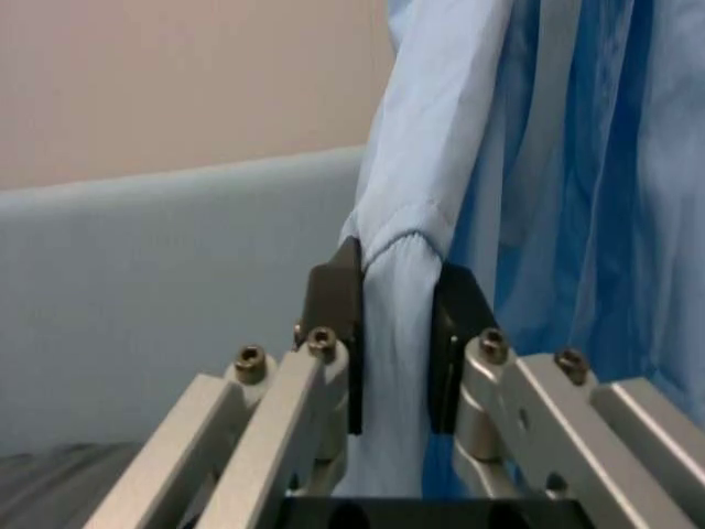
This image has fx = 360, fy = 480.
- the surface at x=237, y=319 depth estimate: 24.8 inches
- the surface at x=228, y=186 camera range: 24.0 inches
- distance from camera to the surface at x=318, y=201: 23.5 inches
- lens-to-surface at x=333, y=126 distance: 27.3 inches
